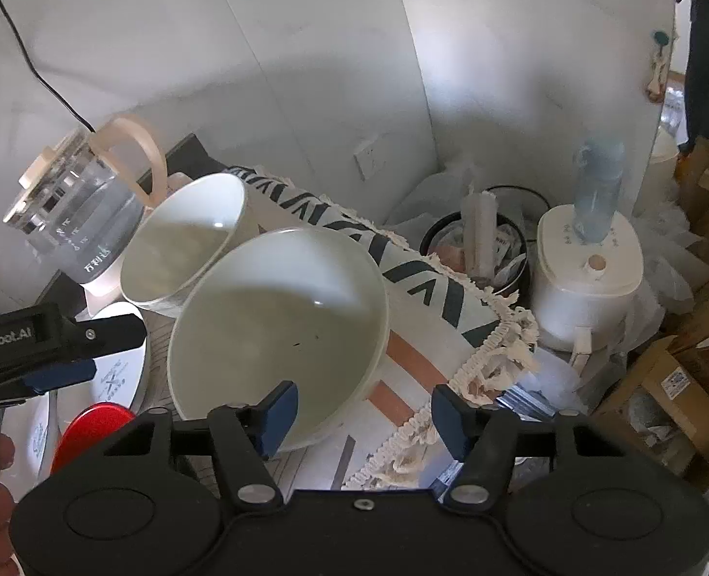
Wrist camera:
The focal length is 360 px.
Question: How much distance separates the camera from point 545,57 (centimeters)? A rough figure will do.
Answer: 51 cm

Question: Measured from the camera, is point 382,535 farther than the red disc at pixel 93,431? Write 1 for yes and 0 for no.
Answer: 0

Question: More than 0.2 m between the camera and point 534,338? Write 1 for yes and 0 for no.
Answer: 1

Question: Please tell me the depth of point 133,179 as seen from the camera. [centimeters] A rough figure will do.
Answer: 38 cm

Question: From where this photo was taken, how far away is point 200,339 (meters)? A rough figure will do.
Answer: 0.24 m

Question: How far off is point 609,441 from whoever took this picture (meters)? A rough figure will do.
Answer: 0.06 m

